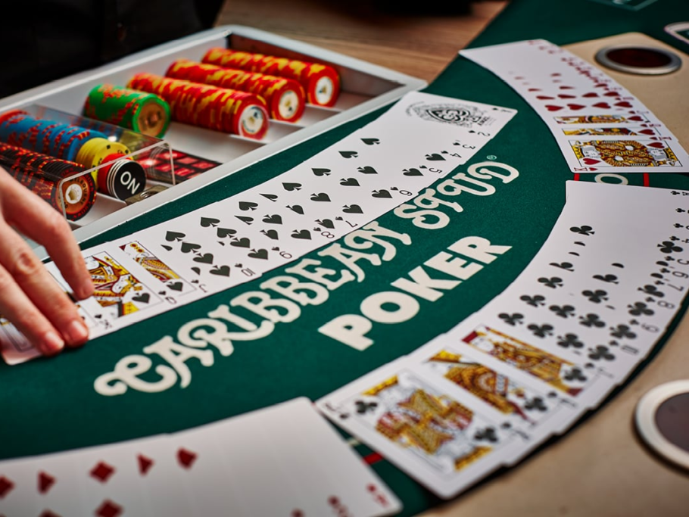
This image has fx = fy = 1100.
Prompt: Determine whether the stack of casino chip seen at (74, 149) is positioned at a distance of less than 100cm from the camera.
[1] Yes
[2] No
Response: [1] Yes

Prompt: Is it the face card seen at (423, 427) or the surface at (679, 145) that's farther from the camera?
[1] the surface at (679, 145)
[2] the face card seen at (423, 427)
Response: [1] the surface at (679, 145)

Prompt: Give the 3D distance separating the face card seen at (423, 427) and the surface at (679, 145).
[1] 45cm
[2] 28cm
Response: [2] 28cm

